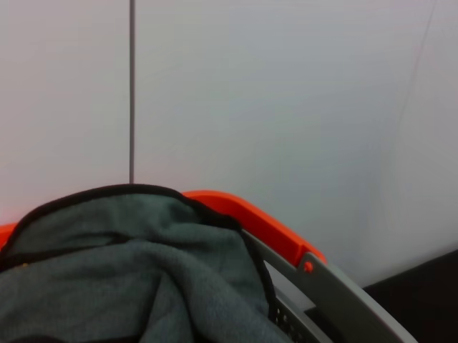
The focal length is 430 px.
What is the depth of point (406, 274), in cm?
65.8
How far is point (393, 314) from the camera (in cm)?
58.2
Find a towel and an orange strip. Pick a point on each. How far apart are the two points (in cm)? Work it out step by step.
Towel: pixel (121, 278), depth: about 31.3 cm
Orange strip: pixel (250, 217), depth: about 40.7 cm
Offset in the image plane: about 10.3 cm
Depth offset = 40.7 - 31.3 = 9.4 cm
Total distance = sqrt(offset in the image plane^2 + depth offset^2) = sqrt(10.3^2 + 9.4^2) = 13.9 cm
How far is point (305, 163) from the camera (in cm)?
49.5
